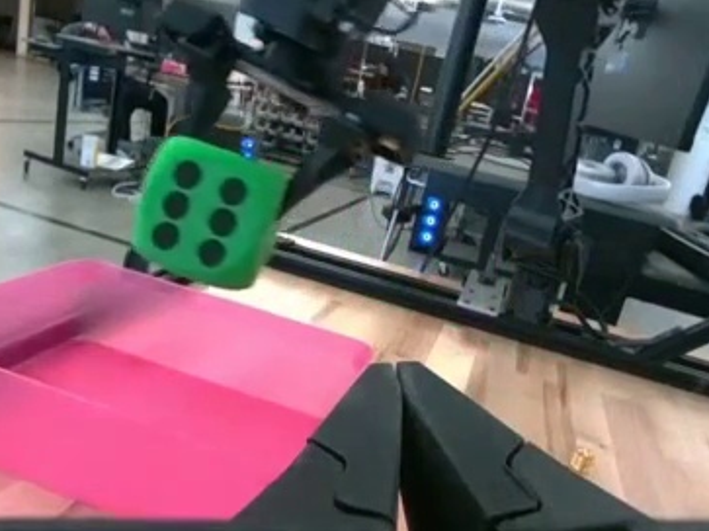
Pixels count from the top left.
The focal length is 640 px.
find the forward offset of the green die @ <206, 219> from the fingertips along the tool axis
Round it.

around 27cm

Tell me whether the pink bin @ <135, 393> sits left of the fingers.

yes

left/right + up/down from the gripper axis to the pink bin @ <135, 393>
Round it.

16cm to the left and 18cm down

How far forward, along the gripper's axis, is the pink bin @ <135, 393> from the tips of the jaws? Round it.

around 31cm

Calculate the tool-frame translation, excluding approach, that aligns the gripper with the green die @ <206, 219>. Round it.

9cm to the left and 4cm down

